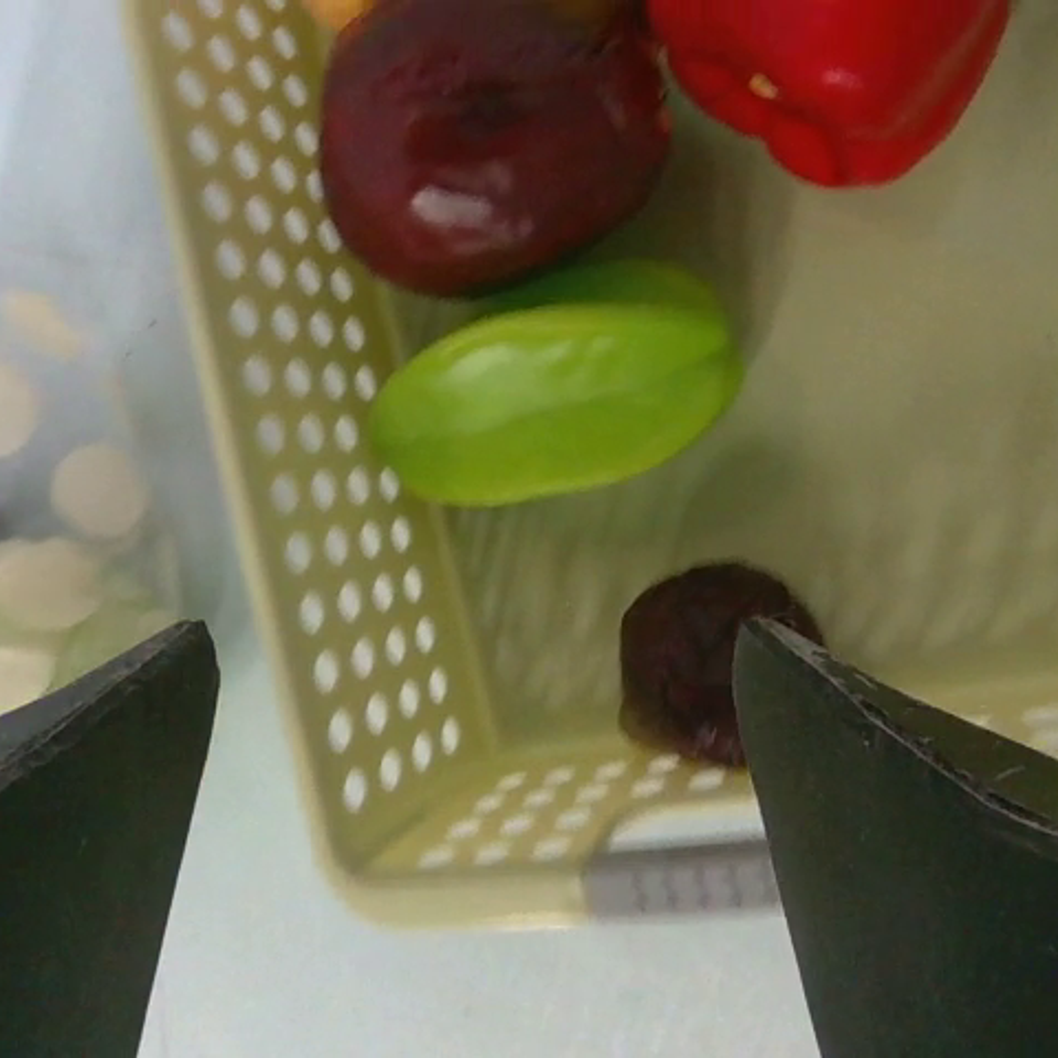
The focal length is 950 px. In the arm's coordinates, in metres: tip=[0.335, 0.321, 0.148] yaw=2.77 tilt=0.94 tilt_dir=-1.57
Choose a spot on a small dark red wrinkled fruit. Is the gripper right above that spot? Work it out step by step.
Small dark red wrinkled fruit: at (679, 627)
Going straight down, the gripper lands at: (648, 589)
Offset right in the picture ≈ 0.010 m
Offset up in the picture ≈ -0.008 m
Picture right, in the arm's axes = (cos(yaw), sin(yaw)) = (cos(2.77), sin(2.77)) = (-0.932, 0.363)
Picture up, in the arm's axes = (-sin(yaw), cos(yaw)) = (-0.363, -0.932)
Move = offset right * picture right + offset up * picture up = 0.010 * (-0.932, 0.363) + (-0.008) * (-0.363, -0.932) = (-0.006, 0.011) m
Target = tip + move = (0.335, 0.321) + (-0.006, 0.011) = (0.329, 0.332) m
Distance to move = sqrt((-0.006)^2 + 0.011^2) = 0.013 m
Lined up (within 0.02 m)? 0.013 < 0.02, so yes
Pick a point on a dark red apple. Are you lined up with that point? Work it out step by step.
Dark red apple: at (492, 100)
Going straight down, the gripper lands at: (648, 589)
Offset right in the picture ≈ -0.023 m
Offset up in the picture ≈ 0.108 m
Picture right, in the arm's axes = (cos(yaw), sin(yaw)) = (cos(2.77), sin(2.77)) = (-0.932, 0.363)
Picture up, in the arm's axes = (-sin(yaw), cos(yaw)) = (-0.363, -0.932)
Move = offset right * picture right + offset up * picture up = -0.023 * (-0.932, 0.363) + 0.108 * (-0.363, -0.932) = (-0.018, -0.109) m
Target = tip + move = (0.335, 0.321) + (-0.018, -0.109) = (0.317, 0.212) m
Distance to move = sqrt((-0.018)^2 + (-0.109)^2) = 0.110 m
Lined up (within 0.02 m)? 0.110 >= 0.02, so no
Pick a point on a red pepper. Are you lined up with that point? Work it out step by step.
Red pepper: at (843, 78)
Going straight down, the gripper lands at: (648, 589)
Offset right in the picture ≈ 0.047 m
Offset up in the picture ≈ 0.103 m
Picture right, in the arm's axes = (cos(yaw), sin(yaw)) = (cos(2.77), sin(2.77)) = (-0.932, 0.363)
Picture up, in the arm's axes = (-sin(yaw), cos(yaw)) = (-0.363, -0.932)
Move = offset right * picture right + offset up * picture up = 0.047 * (-0.932, 0.363) + 0.103 * (-0.363, -0.932) = (-0.081, -0.079) m
Target = tip + move = (0.335, 0.321) + (-0.081, -0.079) = (0.254, 0.242) m
Distance to move = sqrt((-0.081)^2 + (-0.079)^2) = 0.113 m
Lined up (within 0.02 m)? 0.113 >= 0.02, so no
